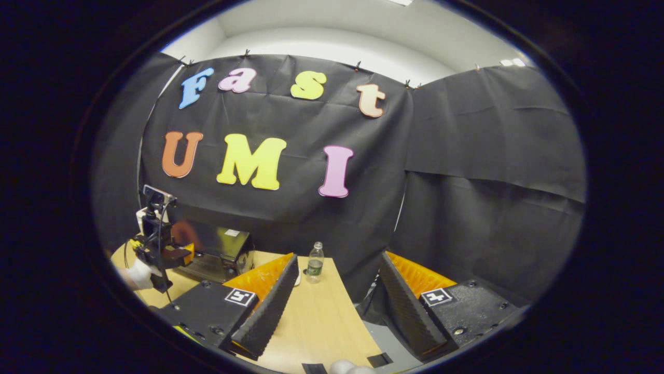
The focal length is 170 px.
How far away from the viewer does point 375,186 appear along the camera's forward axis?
0.972 metres

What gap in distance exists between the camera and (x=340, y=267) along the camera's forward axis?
0.973 meters

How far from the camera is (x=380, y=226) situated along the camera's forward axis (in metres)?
0.994

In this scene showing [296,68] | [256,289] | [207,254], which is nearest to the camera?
[256,289]

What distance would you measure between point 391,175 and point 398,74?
981mm

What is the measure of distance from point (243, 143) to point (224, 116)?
23.9 centimetres

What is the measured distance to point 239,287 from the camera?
0.078 metres

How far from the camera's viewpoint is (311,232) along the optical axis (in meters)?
0.899

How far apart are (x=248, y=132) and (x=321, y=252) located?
776 mm

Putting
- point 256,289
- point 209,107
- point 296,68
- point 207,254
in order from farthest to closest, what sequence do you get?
1. point 296,68
2. point 209,107
3. point 207,254
4. point 256,289

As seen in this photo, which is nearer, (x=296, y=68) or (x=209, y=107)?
(x=209, y=107)

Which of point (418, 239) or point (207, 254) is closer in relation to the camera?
point (207, 254)

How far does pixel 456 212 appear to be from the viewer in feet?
1.939

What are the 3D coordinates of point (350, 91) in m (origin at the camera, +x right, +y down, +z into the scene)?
(0.104, -0.720, 0.900)

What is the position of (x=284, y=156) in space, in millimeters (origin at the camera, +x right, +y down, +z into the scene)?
(-265, -205, 840)

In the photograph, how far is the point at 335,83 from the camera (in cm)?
87.6

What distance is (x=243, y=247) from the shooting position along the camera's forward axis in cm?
50.3

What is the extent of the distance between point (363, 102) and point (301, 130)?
0.446 metres

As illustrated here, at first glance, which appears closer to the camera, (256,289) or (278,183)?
(256,289)

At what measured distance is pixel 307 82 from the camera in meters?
0.833

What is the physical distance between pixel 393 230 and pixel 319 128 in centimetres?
84.6

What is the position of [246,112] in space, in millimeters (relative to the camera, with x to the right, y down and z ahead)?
(-498, -493, 750)

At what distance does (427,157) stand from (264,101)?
996 mm
